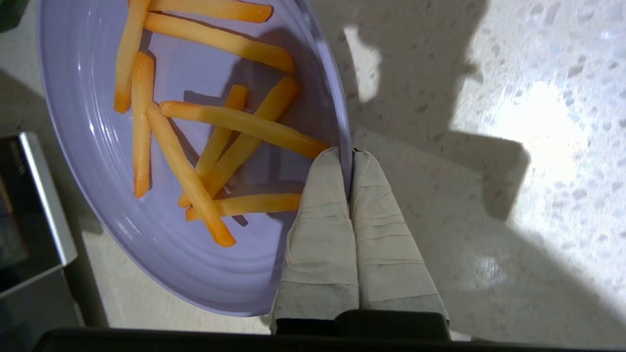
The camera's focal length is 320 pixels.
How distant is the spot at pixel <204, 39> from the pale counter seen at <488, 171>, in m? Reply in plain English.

Straight-line distance, the pale counter seen at <488, 171> to the spot at pixel <204, 39>: 0.152 m.

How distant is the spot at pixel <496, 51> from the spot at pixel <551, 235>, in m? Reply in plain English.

Straight-line distance, the spot at pixel <551, 235> to the spot at pixel <496, 51>: 0.082 m.

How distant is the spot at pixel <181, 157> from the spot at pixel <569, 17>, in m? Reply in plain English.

Straight-line distance, the spot at pixel <569, 17> to the spot at pixel <181, 157>: 0.186 m.

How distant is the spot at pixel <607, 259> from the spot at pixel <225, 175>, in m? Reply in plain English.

Straight-line distance, the spot at pixel <225, 175> to the spot at pixel <607, 259>: 0.180 m.

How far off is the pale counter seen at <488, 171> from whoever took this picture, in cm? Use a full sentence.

Relative to the camera, the pale counter seen at <488, 171> sits at a depth of 13.7 cm.

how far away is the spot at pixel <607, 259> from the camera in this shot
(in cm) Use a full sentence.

The camera is separated from the spot at pixel <607, 259> by 12.9 cm.

